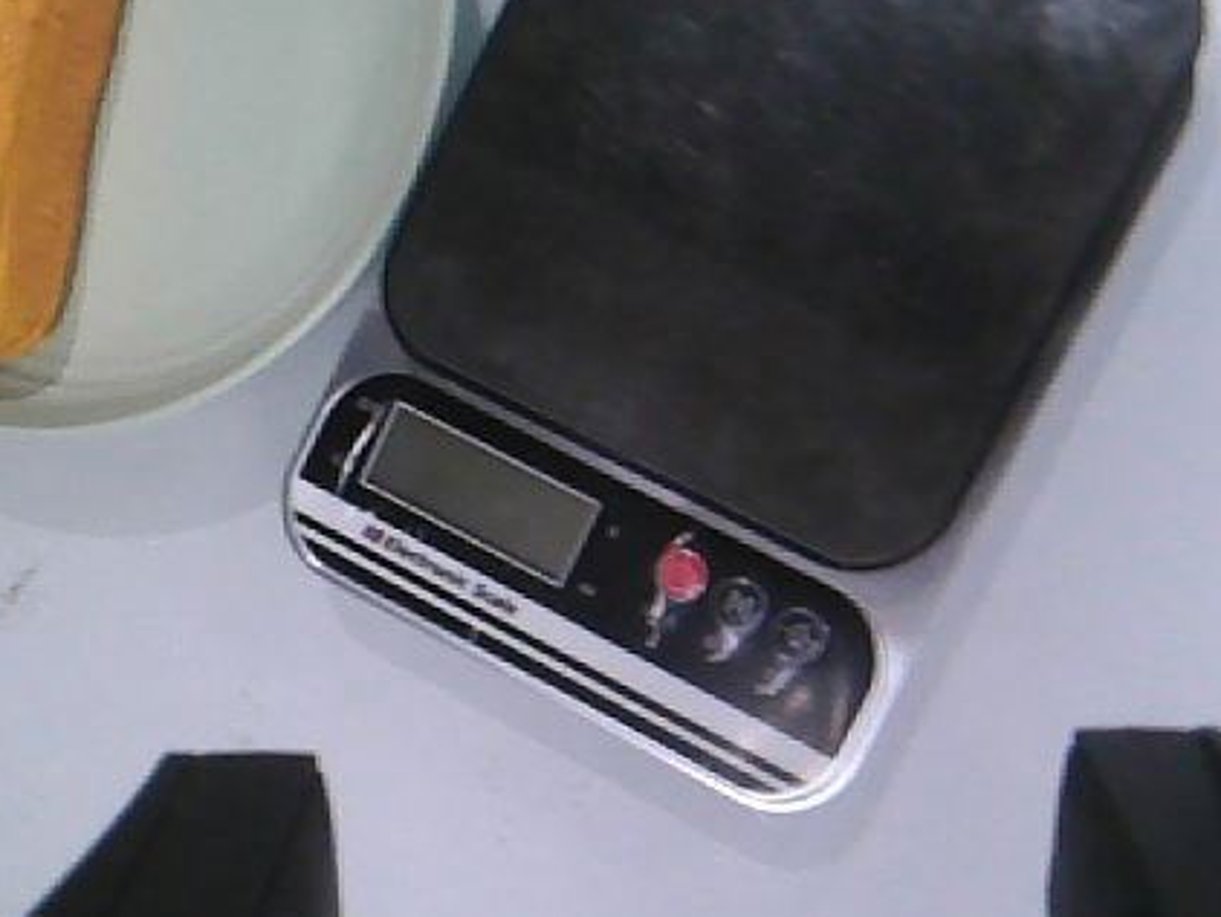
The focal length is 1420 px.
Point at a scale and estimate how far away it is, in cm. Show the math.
Position in the image: (794, 163)
Edges: (452, 117), (1028, 401)
Apparent size = √((1028 - 452)² + (401 - 117)²) = 642 px
Real size ≈ 13.7 cm
Depth = focal length × real size / apparent size = 1420 × 13.7 / 642 = 30.3 cm
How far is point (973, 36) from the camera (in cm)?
29.0
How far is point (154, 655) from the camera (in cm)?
36.2
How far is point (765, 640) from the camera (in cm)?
30.8
